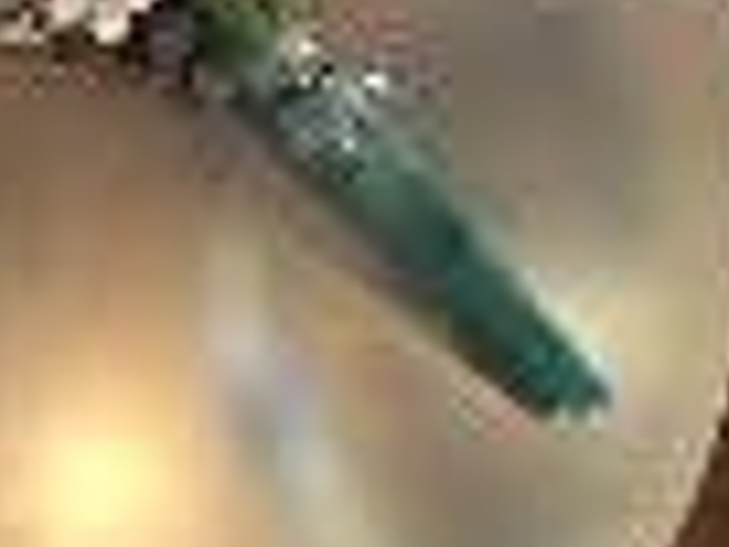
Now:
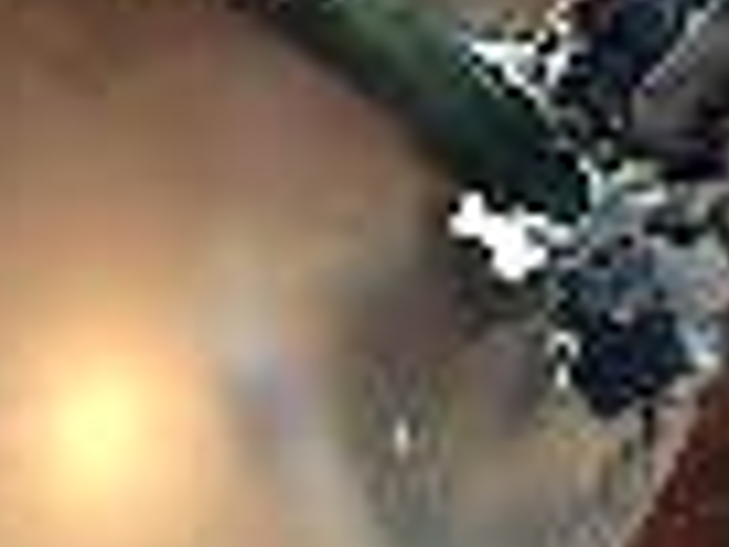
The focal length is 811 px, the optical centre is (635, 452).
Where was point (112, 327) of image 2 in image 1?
[117, 417]
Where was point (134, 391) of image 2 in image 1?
[133, 479]
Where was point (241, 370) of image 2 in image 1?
[233, 479]
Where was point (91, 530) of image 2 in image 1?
out of view
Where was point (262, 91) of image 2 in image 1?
[283, 229]
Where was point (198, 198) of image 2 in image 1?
[210, 318]
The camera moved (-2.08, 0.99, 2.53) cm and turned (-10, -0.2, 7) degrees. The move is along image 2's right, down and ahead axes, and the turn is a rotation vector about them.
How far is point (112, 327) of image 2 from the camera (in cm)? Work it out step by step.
Match in image 1: (117, 417)
Lens distortion: too large to triangulate
Depth by eye ≈ 28.8 cm
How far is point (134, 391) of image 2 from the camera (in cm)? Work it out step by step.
Match in image 1: (133, 479)
Lens distortion: too large to triangulate
Depth by eye ≈ 29.8 cm
